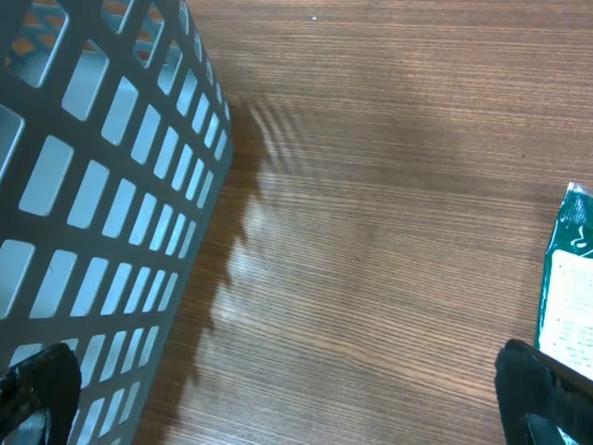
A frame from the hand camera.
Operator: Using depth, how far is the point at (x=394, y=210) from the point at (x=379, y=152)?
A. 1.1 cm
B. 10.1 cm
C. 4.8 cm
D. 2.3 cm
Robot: C.
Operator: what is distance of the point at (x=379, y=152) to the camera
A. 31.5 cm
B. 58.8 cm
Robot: A.
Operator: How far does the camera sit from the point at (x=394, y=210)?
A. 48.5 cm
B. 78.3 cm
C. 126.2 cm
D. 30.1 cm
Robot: D.
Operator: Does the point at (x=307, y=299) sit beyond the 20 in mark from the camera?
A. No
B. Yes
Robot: A.
